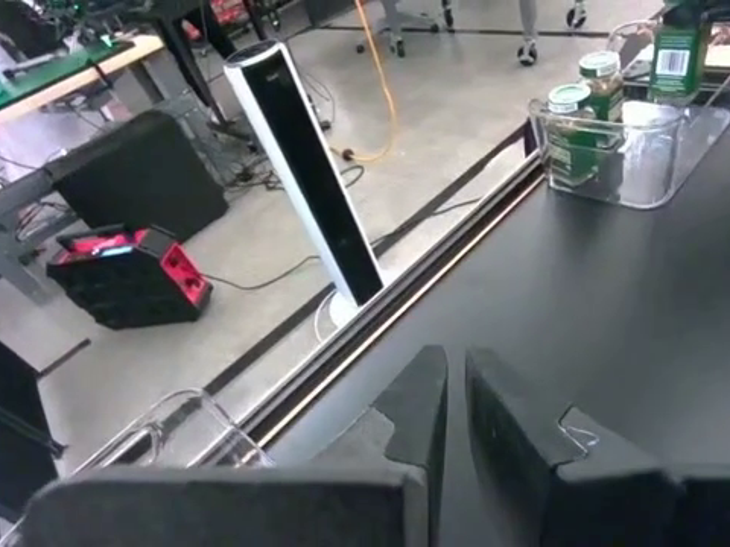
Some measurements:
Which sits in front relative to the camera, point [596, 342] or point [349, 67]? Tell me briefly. That's point [596, 342].
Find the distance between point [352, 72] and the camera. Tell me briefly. About 3.82 m from the camera.
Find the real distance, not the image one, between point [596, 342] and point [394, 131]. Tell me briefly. I'd say 2.58 m.
